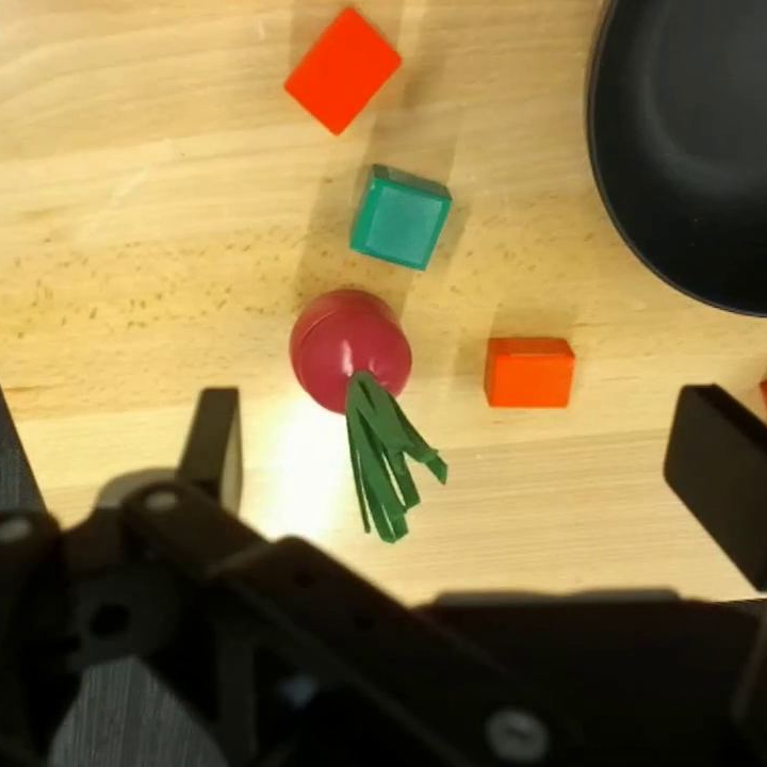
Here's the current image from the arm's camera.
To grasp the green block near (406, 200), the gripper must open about three centimetres.
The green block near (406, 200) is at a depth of thirty-one centimetres.
